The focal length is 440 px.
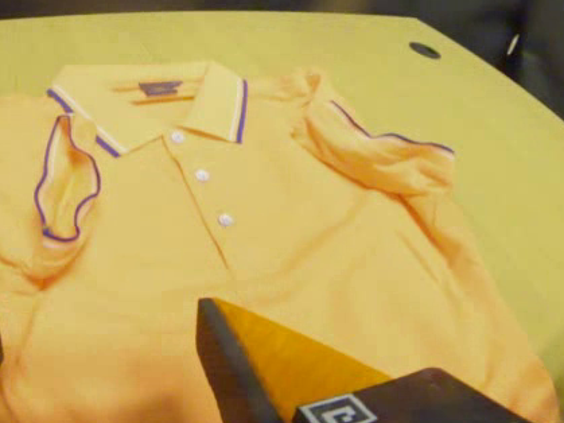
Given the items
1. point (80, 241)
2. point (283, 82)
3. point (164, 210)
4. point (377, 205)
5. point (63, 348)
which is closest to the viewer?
point (63, 348)

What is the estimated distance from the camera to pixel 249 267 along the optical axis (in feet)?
0.820

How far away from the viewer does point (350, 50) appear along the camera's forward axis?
0.543 metres

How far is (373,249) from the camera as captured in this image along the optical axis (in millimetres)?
285

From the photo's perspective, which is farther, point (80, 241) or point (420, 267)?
point (420, 267)

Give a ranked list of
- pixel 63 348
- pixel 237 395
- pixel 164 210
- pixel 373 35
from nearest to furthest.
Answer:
1. pixel 237 395
2. pixel 63 348
3. pixel 164 210
4. pixel 373 35

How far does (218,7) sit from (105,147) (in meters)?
0.442

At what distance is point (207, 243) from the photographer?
0.253 metres

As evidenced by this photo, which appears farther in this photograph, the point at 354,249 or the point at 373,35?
the point at 373,35

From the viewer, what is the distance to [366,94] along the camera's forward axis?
1.496 feet

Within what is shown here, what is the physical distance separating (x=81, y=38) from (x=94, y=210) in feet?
0.951

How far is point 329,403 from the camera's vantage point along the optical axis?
9.4 cm

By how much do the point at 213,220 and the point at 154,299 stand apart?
72 mm

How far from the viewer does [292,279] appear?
25.3 cm

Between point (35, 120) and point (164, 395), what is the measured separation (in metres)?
0.239

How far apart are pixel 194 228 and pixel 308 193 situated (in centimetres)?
9.0

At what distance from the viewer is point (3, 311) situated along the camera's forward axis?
0.174 m

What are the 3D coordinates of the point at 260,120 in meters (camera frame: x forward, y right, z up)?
(0.349, -0.017, 0.084)

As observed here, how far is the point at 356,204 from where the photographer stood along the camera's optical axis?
12.32 inches

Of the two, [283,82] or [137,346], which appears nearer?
[137,346]

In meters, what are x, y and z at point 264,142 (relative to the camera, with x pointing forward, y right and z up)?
(0.332, -0.013, 0.060)

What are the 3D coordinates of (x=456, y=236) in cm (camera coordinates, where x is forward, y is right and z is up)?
(30.0, 13.2, -2.7)

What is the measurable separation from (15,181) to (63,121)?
0.209ft
